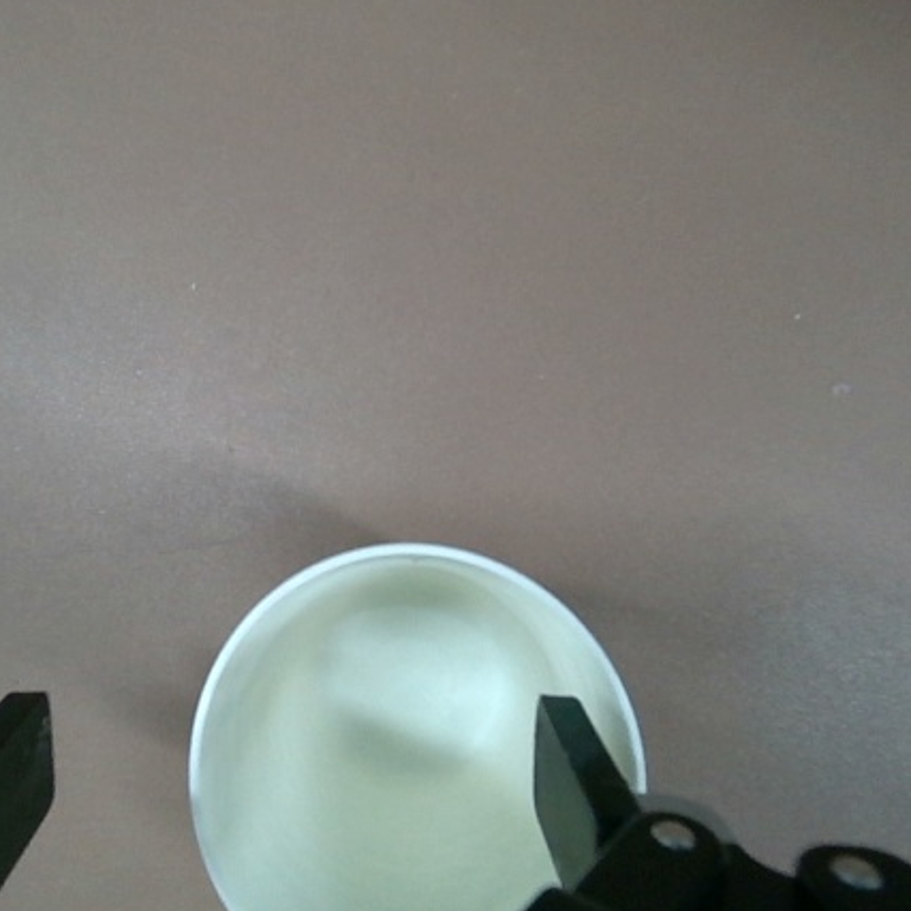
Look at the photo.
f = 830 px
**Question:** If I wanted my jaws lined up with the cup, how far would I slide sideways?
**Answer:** 1.6 cm to the right

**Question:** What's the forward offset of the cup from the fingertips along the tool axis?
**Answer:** approximately 3.9 cm

